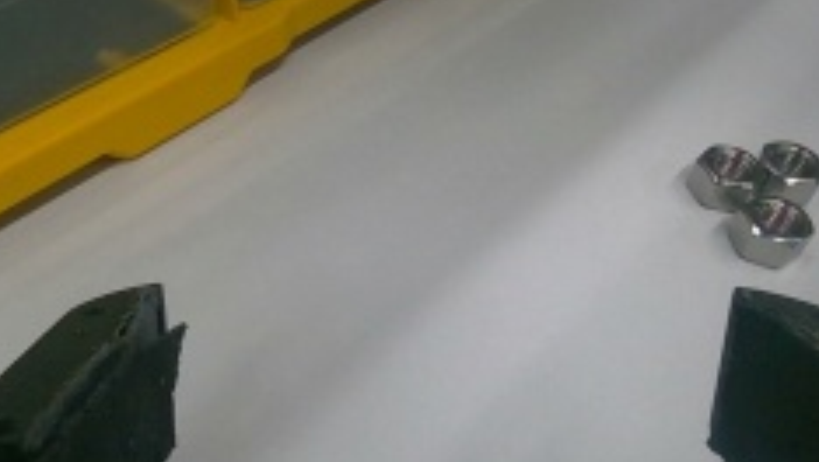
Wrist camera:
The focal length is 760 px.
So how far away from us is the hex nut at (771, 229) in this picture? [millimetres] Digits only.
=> 239
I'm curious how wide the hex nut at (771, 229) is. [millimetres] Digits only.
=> 22
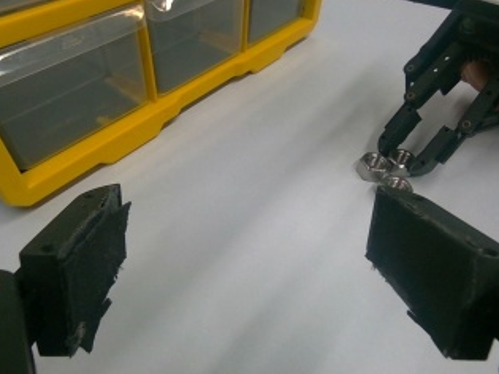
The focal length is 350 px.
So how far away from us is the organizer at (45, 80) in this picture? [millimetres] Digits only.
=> 211
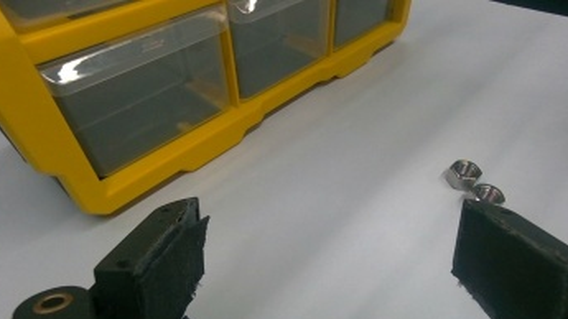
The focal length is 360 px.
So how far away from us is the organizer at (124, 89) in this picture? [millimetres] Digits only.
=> 215
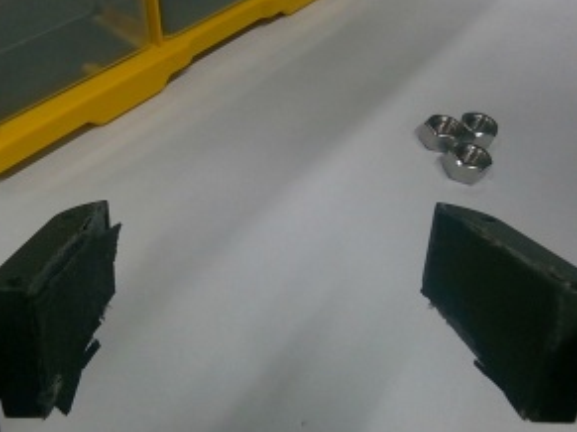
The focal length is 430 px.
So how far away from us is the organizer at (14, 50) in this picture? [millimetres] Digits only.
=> 212
